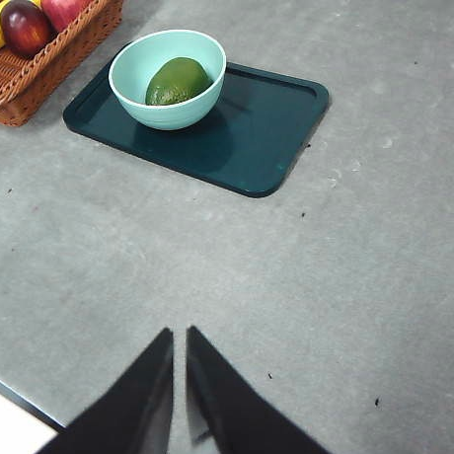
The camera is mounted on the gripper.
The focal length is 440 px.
(1) how wide the dark green avocado located at <177, 81> is, in m?
Solution: Just about 0.067 m.
(2) How far apart, point to point, are the dark tray located at <268, 129> and the teal bowl located at <168, 110>, in m?
Solution: 0.111 m or so.
